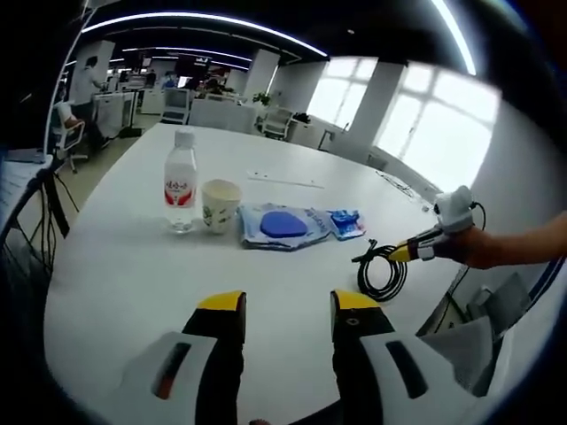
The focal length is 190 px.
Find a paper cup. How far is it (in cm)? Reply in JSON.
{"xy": [221, 194], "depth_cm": 30.5}
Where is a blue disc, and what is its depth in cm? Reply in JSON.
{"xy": [278, 223], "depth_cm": 39.6}
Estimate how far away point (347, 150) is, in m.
3.17
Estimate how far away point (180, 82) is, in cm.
225.4
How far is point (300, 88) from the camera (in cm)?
451.5
